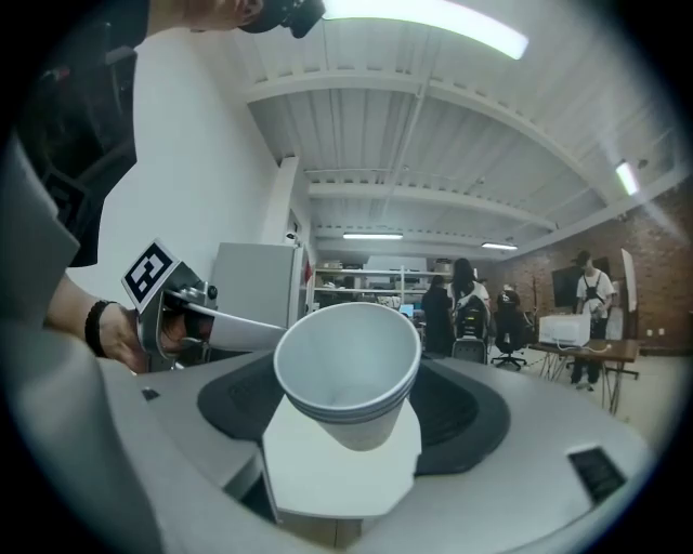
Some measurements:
Estimate how far pixel [448, 242] lies from pixel [425, 165] in the physical scene. In meters, please.
2.71 m
What depth does the camera see pixel [445, 152] at? In meters, please.
1.50 m
What's the camera depth reading for pixel [204, 185]? In meters, please.
0.77 m
How far is pixel [469, 240] away from pixel [276, 251]? In meters, please.
4.61 m
What distance is pixel [448, 242] from the camera at? In meters, please.
3.82 m
